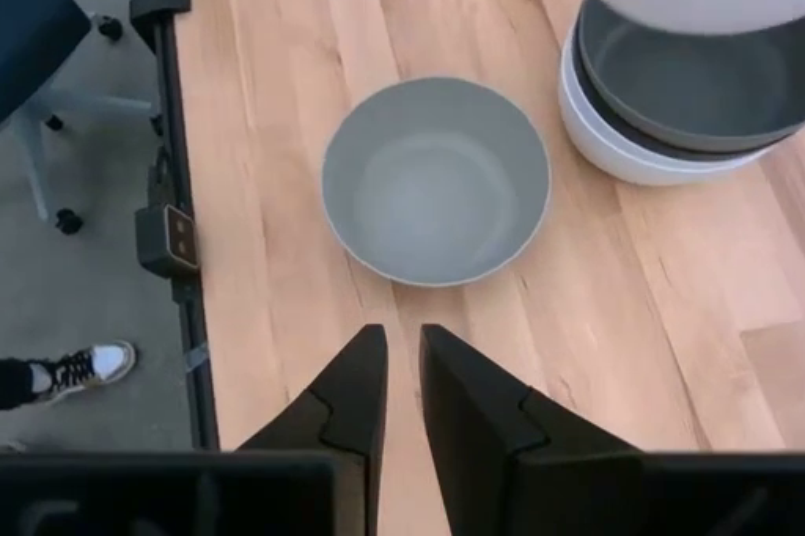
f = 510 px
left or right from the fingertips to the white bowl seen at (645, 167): Right.
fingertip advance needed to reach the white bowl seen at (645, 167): 23.3cm.
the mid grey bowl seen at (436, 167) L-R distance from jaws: 4.8cm to the right.
